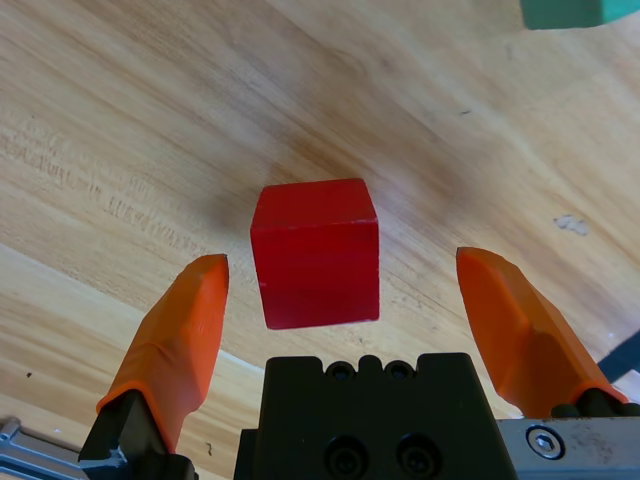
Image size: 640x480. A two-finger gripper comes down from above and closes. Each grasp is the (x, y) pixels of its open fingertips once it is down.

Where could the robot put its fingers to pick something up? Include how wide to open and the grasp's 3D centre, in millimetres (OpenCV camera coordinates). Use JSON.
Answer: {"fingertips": [[238, 242], [396, 231]], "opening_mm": 62, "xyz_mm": [-1, -2, 154]}

